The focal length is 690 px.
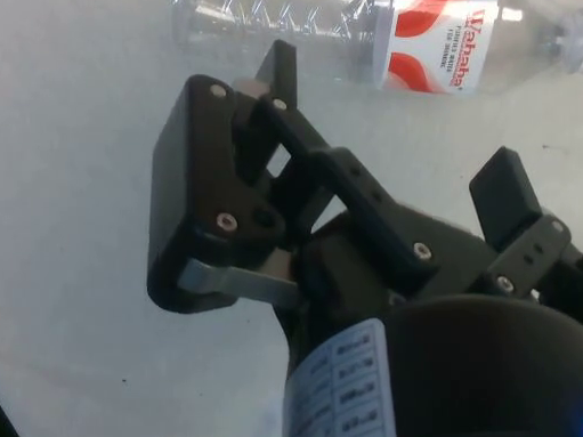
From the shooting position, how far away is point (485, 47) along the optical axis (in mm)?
335

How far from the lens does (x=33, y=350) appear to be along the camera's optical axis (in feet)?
1.892

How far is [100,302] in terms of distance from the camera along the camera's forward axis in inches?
21.24

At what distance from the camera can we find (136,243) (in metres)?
0.502

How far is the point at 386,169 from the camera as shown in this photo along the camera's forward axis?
452mm

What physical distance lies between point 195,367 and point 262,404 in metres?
0.071

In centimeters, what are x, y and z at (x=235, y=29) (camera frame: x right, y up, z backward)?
(-3.2, 10.8, -39.6)

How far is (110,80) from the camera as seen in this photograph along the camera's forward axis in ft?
1.387

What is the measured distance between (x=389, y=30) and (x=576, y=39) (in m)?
0.101

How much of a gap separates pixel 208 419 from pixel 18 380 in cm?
16.4

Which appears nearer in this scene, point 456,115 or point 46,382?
point 456,115

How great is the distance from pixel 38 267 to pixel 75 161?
0.344 ft

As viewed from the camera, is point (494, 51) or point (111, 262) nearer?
point (494, 51)

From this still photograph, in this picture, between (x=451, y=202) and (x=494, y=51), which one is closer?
(x=494, y=51)

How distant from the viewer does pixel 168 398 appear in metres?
0.609

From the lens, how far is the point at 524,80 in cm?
40.7

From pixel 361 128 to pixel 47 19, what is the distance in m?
0.195

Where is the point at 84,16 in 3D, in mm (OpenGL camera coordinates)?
(-117, 115, -399)

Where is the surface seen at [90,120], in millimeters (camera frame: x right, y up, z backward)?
(-126, 62, -441)

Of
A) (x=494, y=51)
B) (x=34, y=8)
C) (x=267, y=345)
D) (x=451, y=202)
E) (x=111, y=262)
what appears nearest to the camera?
(x=494, y=51)

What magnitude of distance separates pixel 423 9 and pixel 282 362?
333 mm

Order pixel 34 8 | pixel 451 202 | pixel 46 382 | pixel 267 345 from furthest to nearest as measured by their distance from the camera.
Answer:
1. pixel 46 382
2. pixel 267 345
3. pixel 451 202
4. pixel 34 8

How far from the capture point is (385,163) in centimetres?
44.9
